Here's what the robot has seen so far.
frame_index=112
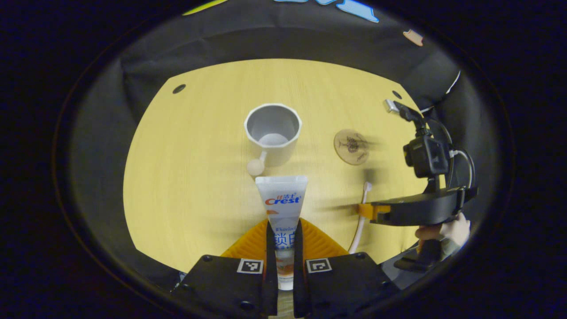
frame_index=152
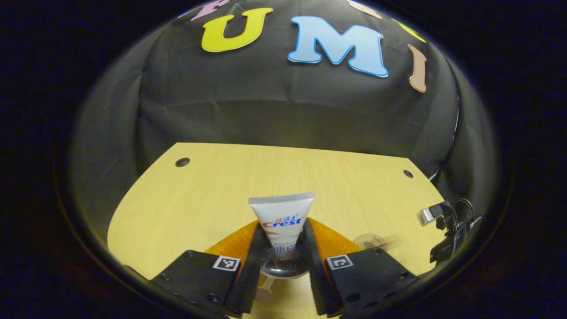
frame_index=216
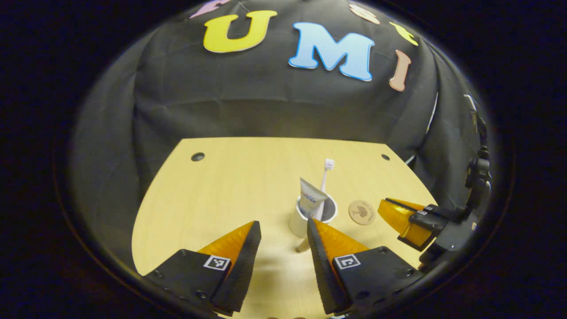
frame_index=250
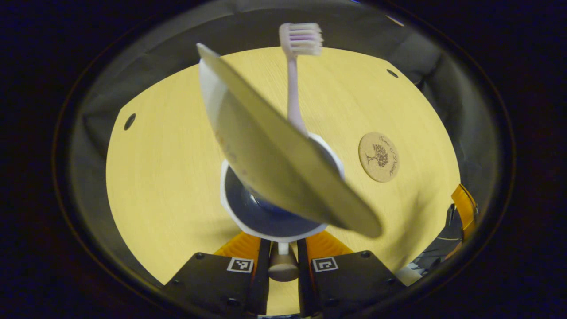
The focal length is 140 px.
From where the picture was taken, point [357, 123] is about 237 millimetres away.
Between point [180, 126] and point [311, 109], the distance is 263 millimetres.
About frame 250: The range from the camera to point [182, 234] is 171 millimetres.
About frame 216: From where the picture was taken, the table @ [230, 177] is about 424 millimetres away.
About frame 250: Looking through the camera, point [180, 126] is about 226 millimetres away.
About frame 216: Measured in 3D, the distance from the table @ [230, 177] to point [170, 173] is 243 millimetres.
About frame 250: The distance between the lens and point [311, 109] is 240 millimetres.
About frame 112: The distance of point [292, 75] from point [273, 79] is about 69 millimetres.
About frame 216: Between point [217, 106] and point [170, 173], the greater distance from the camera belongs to point [217, 106].
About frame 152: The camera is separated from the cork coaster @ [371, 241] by 211 millimetres.
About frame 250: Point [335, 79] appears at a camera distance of 274 millimetres.
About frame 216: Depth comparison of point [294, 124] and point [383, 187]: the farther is point [294, 124].
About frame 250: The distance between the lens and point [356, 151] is 221 millimetres.
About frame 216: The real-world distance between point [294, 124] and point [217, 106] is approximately 374 millimetres.
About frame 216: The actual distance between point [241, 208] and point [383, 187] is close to 498 millimetres.
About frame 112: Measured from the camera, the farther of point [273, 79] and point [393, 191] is point [273, 79].
